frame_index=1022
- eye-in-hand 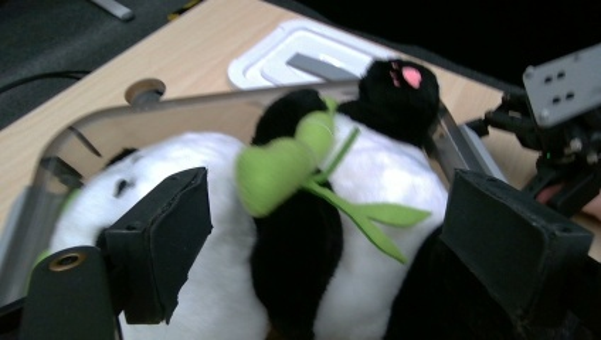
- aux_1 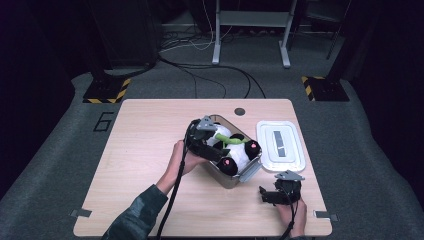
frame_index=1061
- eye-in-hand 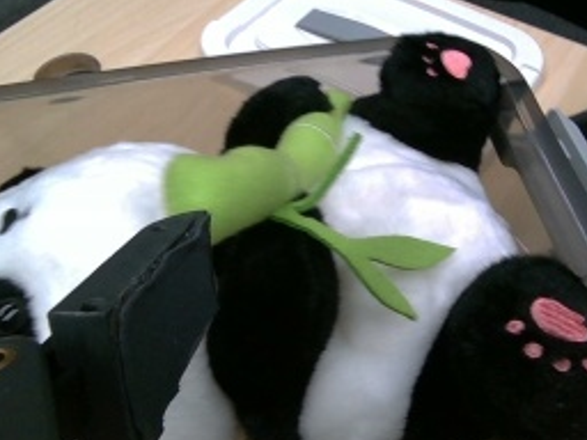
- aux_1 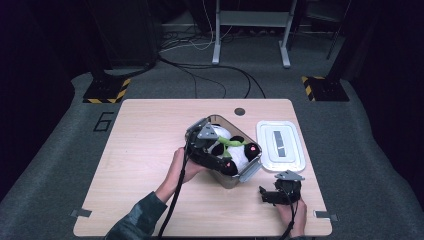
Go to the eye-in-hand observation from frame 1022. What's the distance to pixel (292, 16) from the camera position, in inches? 18.6 inches.
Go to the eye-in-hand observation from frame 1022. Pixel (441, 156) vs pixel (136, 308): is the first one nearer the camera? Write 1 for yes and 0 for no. 0
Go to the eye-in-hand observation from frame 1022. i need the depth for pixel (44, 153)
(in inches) 6.5 inches.
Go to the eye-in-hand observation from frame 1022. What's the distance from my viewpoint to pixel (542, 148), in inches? 9.9 inches.
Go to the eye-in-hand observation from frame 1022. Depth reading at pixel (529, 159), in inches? 12.9 inches.
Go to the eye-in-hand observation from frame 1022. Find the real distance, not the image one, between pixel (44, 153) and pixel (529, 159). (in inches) 16.4 inches.
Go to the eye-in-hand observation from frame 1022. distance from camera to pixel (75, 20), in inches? 60.8 inches.
